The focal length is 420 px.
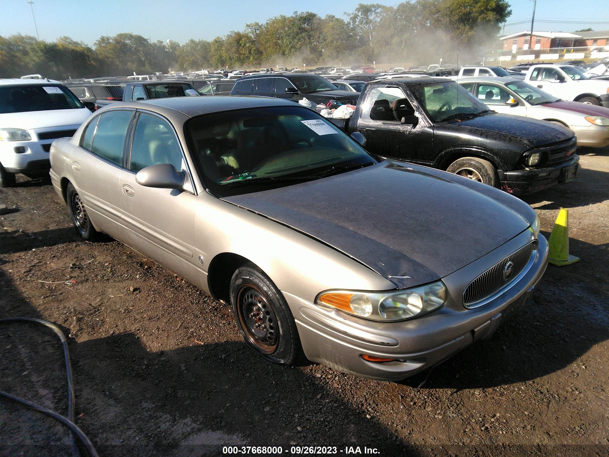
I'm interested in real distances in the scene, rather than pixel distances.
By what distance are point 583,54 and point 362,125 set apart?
2193 inches

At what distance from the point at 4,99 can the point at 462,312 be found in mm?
8873

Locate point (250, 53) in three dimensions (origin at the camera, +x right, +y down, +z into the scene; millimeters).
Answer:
(-10021, -32464, 78875)

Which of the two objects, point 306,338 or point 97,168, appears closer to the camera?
point 306,338

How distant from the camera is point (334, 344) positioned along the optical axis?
2.28 meters

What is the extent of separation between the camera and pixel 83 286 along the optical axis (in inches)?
156

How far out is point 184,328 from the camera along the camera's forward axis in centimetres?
327

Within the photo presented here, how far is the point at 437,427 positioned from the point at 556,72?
14.4 metres

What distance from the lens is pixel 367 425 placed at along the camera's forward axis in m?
2.31

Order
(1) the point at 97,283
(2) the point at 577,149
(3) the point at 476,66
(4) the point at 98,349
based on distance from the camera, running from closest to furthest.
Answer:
(4) the point at 98,349 → (1) the point at 97,283 → (2) the point at 577,149 → (3) the point at 476,66

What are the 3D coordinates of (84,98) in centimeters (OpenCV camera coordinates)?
(-760, -448, 1467)

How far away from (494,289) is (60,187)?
15.8 ft

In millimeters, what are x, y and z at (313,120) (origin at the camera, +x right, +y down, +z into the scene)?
(81, -992, 3885)

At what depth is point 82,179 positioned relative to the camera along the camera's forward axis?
172 inches

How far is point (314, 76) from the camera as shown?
1242 centimetres

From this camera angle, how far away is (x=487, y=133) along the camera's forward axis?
5.46 m

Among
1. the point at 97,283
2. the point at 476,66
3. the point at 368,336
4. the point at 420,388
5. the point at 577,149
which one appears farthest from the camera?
the point at 476,66

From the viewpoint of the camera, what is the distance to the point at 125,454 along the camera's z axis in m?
2.18

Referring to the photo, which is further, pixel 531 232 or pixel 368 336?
pixel 531 232

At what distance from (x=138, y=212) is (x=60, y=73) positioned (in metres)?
69.5

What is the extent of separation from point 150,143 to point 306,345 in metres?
2.18

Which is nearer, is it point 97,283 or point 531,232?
point 531,232

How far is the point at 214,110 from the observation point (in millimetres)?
3469
